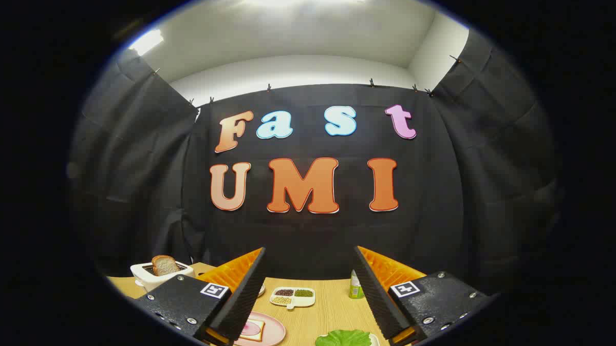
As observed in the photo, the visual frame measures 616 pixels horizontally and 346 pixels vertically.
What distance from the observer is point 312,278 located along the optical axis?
2.296 ft

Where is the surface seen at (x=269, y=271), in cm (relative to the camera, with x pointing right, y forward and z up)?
(-21.3, 74.5, -60.3)

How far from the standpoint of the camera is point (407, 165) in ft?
2.82

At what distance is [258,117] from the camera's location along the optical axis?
114.4 cm

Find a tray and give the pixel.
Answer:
(374,344)

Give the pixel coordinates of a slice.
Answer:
[164, 265]

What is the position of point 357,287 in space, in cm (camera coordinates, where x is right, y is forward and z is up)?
(16.1, 41.6, -43.1)

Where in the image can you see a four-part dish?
(293, 297)

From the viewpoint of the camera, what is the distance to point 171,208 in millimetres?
865

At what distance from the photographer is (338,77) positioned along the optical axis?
143.8cm

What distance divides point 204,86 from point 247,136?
1378 mm

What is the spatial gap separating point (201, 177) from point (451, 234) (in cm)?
167.5

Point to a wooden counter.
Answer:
(328,317)

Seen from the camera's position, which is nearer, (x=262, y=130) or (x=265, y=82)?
(x=262, y=130)

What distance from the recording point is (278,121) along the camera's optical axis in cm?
109.4

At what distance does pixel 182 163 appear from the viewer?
1.06 meters

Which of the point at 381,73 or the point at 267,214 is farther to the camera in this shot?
the point at 381,73

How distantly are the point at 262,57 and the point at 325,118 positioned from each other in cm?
167.0

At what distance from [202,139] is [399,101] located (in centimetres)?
162.4

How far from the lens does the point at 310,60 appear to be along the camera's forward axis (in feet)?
5.24

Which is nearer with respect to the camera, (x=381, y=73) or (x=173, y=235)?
(x=173, y=235)
